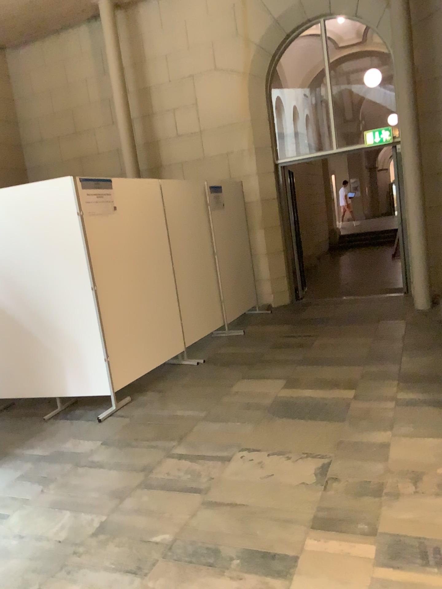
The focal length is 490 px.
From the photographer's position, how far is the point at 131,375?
4355 mm

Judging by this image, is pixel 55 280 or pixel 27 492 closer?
pixel 27 492

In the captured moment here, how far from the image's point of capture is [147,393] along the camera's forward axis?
4.36m

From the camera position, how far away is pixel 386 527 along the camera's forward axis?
7.15 ft

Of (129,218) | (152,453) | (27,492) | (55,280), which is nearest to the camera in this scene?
(27,492)

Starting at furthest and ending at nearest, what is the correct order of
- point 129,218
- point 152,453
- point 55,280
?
point 129,218 > point 55,280 > point 152,453

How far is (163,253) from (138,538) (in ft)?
9.81

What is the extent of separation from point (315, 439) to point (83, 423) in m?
1.88

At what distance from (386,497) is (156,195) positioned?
134 inches

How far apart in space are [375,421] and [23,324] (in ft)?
9.70

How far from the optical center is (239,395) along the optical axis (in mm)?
4008

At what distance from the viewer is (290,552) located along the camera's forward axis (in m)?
2.10

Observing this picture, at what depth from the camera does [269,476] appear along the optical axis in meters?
2.73

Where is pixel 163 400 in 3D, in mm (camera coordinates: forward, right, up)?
(4148, -497, -916)

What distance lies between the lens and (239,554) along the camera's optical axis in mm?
2125

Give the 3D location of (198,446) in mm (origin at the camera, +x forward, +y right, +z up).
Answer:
(3211, -157, -1013)

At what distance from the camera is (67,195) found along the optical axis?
3.87 m

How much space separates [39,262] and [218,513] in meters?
2.57

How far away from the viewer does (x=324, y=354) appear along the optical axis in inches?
185

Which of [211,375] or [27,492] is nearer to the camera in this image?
[27,492]

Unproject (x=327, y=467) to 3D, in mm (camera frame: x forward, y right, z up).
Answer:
(2740, 591, -981)

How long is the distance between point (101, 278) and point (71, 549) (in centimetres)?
222
